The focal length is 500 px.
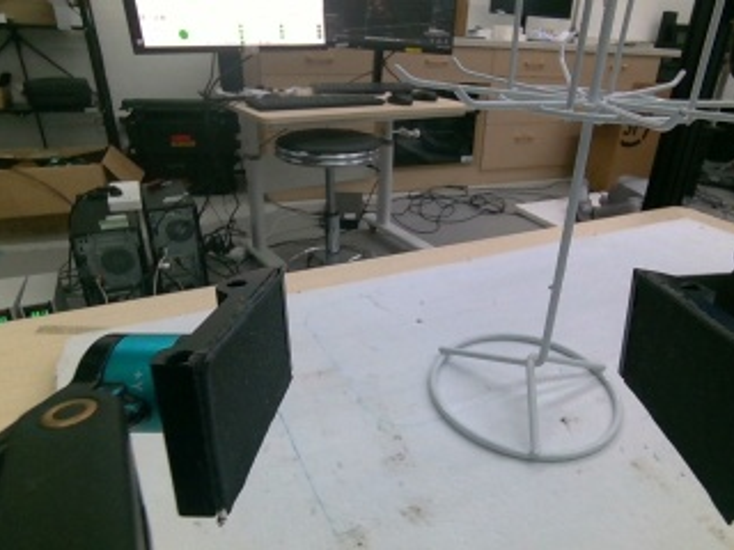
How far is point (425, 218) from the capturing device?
254.7 cm

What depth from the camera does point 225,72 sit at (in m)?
1.711

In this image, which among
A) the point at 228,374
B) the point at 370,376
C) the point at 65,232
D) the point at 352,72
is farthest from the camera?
the point at 352,72

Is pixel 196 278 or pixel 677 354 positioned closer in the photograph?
pixel 677 354

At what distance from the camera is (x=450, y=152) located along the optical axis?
2.953 metres

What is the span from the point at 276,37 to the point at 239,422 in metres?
1.787

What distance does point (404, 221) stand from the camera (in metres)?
2.494

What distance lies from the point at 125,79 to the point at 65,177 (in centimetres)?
81.6

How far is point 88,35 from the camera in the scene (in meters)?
2.434

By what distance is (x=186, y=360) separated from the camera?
70 millimetres

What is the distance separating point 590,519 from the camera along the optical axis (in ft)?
0.860

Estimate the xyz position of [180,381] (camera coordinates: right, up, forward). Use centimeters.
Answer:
(-2.5, -1.4, 6.8)

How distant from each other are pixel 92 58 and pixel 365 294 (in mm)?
2618

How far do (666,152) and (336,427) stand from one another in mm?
1569

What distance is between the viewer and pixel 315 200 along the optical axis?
2.733 m

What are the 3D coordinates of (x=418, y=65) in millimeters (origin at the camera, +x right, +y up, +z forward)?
(277, 1110, 2613)

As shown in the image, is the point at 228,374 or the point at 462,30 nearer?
the point at 228,374
